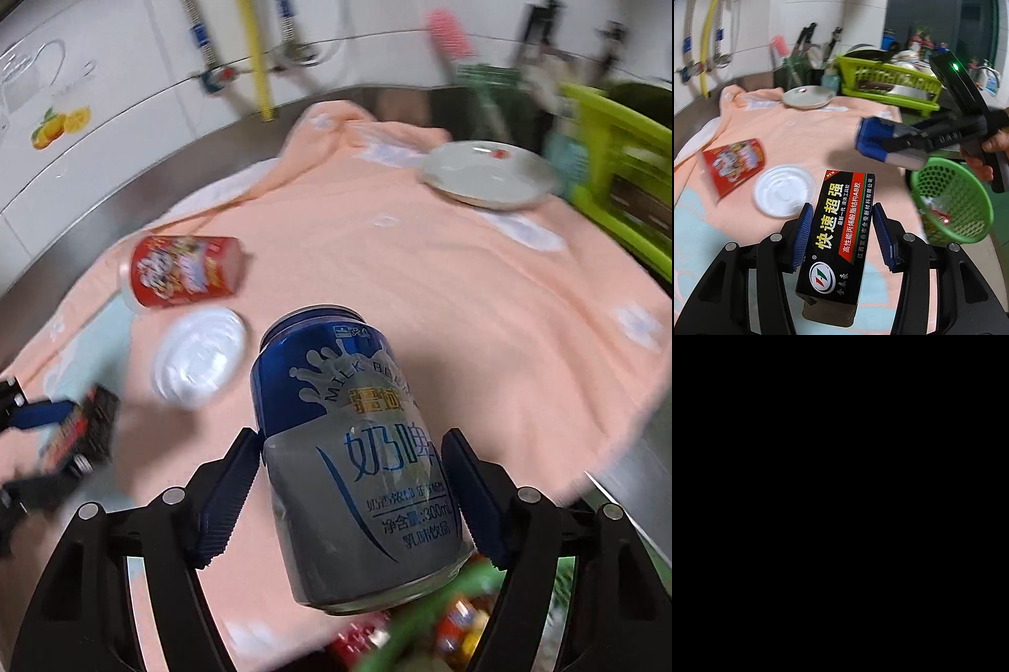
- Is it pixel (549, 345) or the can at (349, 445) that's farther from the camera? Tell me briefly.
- Pixel (549, 345), I'd say.
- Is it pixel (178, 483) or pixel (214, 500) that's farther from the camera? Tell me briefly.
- Pixel (178, 483), I'd say.
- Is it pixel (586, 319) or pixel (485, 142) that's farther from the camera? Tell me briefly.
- Pixel (485, 142), I'd say.
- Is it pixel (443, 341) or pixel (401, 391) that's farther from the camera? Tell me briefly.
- Pixel (443, 341), I'd say.
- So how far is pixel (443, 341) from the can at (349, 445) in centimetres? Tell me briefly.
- It comes to 15.5 centimeters.
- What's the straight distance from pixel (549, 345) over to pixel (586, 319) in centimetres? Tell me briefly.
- About 4.5 centimeters apart.
